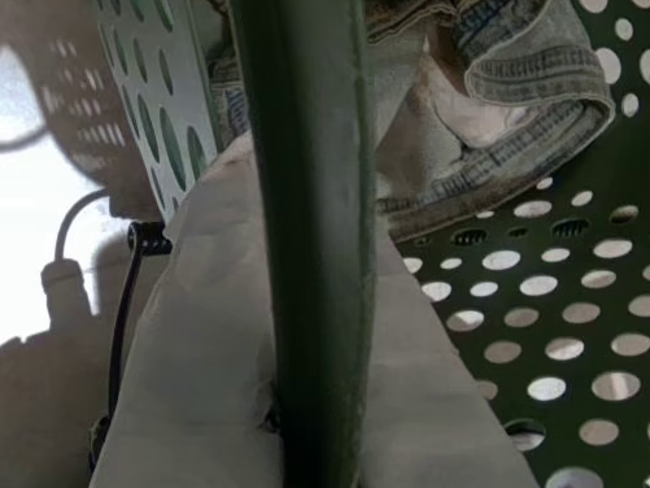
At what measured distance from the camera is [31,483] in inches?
23.41

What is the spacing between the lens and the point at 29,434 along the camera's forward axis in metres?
0.589

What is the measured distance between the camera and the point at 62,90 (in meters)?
0.584

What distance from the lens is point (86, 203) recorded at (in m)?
0.590

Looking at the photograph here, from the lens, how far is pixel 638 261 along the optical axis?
0.324 m

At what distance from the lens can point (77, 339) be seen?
59.6 cm
